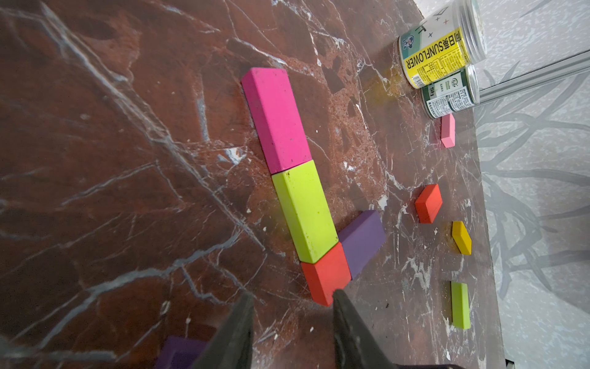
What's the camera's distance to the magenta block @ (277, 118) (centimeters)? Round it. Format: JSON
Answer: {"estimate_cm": 13}
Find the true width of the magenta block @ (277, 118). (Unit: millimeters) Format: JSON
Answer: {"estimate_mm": 31}
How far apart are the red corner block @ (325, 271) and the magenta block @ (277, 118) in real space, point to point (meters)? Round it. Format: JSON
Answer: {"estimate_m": 0.10}
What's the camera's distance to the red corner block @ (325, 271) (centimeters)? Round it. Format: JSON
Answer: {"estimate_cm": 14}
